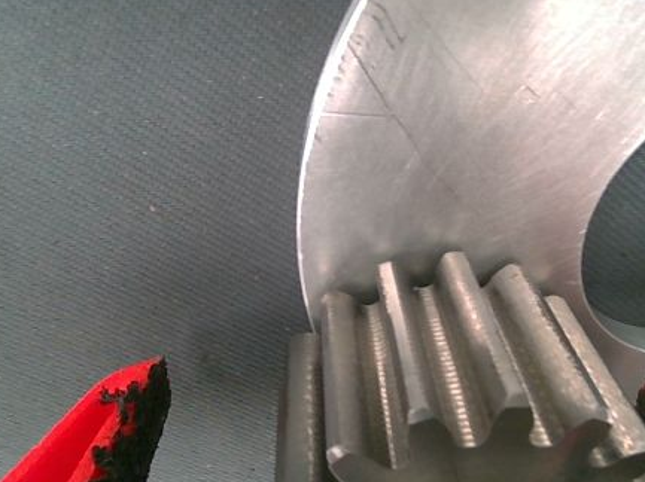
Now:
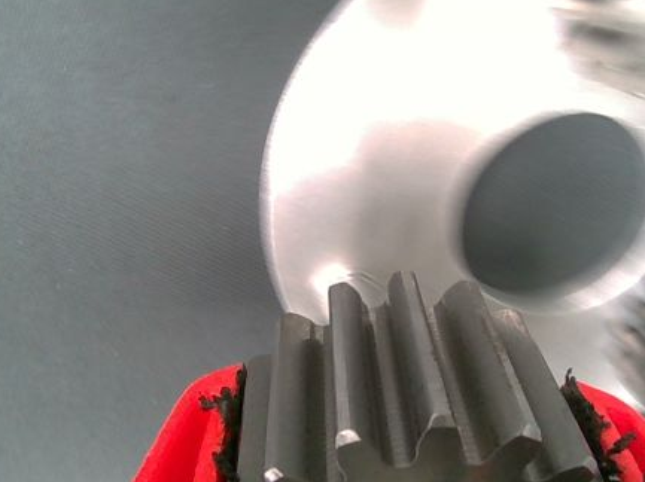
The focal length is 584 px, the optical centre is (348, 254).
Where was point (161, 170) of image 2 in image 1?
[70, 132]
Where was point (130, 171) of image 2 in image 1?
[19, 131]
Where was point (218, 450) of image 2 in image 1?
on the gripper
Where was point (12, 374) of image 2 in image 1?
out of view
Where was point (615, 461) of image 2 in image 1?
on the gripper
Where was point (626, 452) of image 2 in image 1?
on the gripper
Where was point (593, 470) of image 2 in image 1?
on the gripper
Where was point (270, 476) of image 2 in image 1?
on the gripper
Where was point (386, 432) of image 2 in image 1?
on the gripper
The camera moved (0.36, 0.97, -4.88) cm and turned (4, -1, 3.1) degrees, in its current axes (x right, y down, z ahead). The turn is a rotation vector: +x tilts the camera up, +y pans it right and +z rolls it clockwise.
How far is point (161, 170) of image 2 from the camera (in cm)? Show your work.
In image 1: (70, 132)
Lens distortion: small
With the camera's turn undone = (70, 132) rotated by (-4, 1, -3.1) degrees = (80, 189)
Parallax in x = 80 - 161 = -81 px
Pixels from centre = 80 - 348 = -268 px
Depth = (focal length · move right - pixels from centre · move ahead) / parallax = (584 · 0.36 - (-268) · (-4.88)) / (-81) = (210.24 - 1307.84) / (-81) = -1097.6 / (-81) = 13.6 cm
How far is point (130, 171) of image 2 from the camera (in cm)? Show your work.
In image 1: (19, 131)
Lens distortion: small
With the camera's turn undone = (19, 131) rotated by (-4, 1, -3.1) degrees = (31, 191)
Parallax in x = 31 - 130 = -99 px
Pixels from centre = 31 - 348 = -317 px
Depth = (focal length · move right - pixels from centre · move ahead) / parallax = (584 · 0.36 - (-317) · (-4.88)) / (-99) = (210.24 - 1546.96) / (-99) = -1336.72 / (-99) = 13.5 cm
